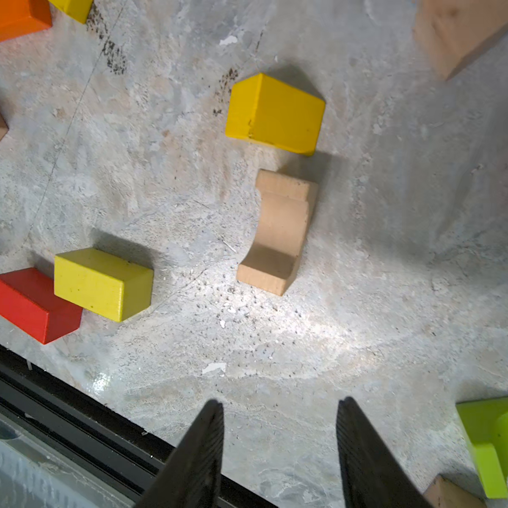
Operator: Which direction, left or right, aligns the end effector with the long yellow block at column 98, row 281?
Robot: It's left for the long yellow block at column 98, row 281.
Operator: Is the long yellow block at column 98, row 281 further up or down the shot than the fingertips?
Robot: In the shot, the long yellow block at column 98, row 281 appears further up.
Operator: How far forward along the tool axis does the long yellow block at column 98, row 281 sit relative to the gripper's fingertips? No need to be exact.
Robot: 0.10 metres from the fingertips.
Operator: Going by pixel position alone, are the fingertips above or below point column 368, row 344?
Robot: The fingertips appear below point column 368, row 344 in the shot.
